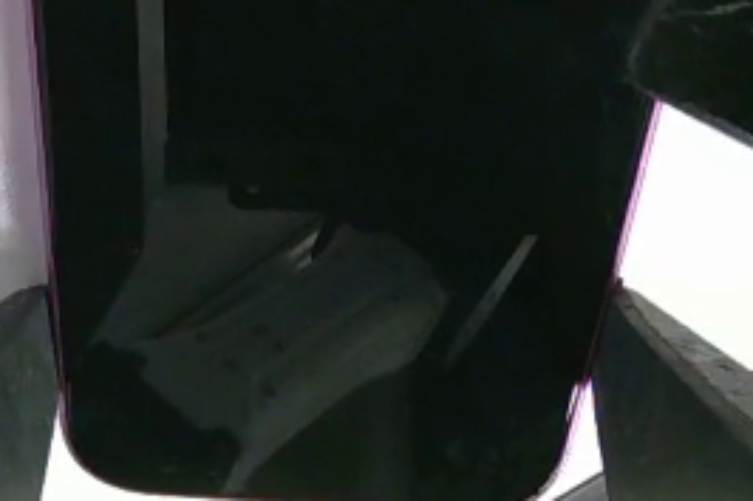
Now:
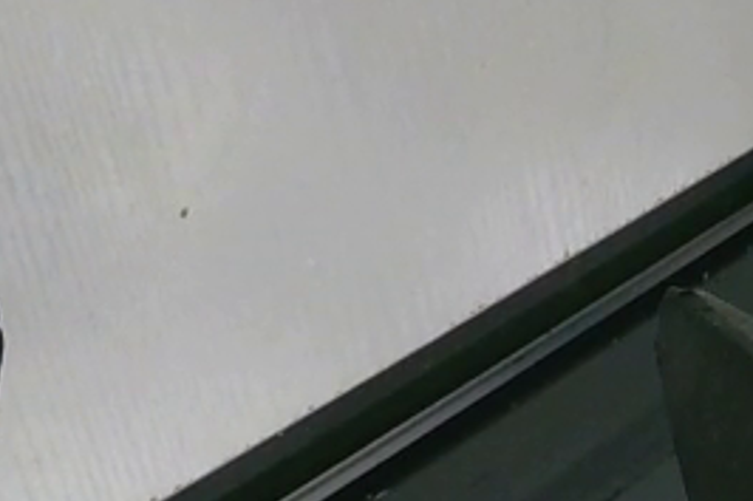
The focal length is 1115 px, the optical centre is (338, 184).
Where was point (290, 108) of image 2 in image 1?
hidden
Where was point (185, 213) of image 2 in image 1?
hidden
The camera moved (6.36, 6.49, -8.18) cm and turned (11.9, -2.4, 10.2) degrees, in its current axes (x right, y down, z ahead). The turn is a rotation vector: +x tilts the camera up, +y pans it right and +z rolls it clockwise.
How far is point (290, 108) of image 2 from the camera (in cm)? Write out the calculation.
In image 1: hidden, so can't triangulate
Depth ≈ 28.1 cm
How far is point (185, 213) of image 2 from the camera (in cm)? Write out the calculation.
In image 1: hidden, so can't triangulate
Depth ≈ 27.1 cm
